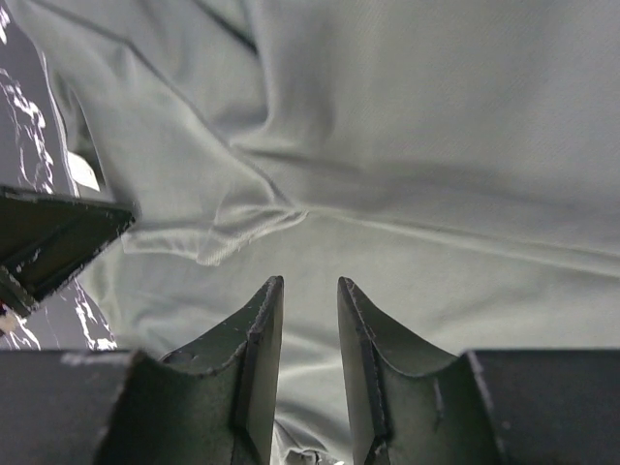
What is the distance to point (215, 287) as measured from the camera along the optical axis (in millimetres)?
265

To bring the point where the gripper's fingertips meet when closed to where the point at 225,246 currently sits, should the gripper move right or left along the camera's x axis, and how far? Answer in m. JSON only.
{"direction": "left", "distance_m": 0.056}

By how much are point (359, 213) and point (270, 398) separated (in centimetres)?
11.3

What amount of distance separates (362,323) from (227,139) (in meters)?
0.152

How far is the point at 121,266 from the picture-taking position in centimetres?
30.3

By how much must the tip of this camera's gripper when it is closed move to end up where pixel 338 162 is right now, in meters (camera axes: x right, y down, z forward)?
(0.014, -0.057, 0.041)

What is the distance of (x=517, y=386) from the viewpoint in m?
0.032

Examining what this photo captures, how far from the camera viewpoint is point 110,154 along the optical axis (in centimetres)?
25.6

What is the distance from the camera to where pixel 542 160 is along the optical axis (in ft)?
0.498

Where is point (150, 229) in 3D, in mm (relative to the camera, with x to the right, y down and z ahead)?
(-117, -5, 270)

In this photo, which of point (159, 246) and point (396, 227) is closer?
point (396, 227)

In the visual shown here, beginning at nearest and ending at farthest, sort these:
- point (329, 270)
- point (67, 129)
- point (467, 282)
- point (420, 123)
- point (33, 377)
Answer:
point (33, 377)
point (420, 123)
point (467, 282)
point (329, 270)
point (67, 129)

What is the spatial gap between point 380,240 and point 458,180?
0.050 m

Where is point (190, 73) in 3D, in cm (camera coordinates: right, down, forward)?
(-6.7, -8.9, 20.5)

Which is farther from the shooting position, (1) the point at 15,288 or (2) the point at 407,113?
(1) the point at 15,288

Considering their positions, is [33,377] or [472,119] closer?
[33,377]

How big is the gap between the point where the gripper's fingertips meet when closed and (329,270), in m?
0.070

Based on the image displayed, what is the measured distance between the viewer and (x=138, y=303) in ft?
1.032

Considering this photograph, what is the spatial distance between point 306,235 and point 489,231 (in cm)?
9.5

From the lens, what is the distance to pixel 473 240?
17.7 centimetres

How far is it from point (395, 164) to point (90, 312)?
0.322m

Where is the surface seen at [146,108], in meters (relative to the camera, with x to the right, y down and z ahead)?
(-0.101, -0.077, 0.228)

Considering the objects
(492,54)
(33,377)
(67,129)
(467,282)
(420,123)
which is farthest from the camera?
(67,129)

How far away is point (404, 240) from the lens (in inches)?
7.55

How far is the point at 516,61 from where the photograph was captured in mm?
143

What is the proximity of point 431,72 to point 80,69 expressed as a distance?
216 mm

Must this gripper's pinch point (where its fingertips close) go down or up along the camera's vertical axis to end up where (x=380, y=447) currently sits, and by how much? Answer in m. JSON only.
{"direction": "down", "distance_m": 0.018}
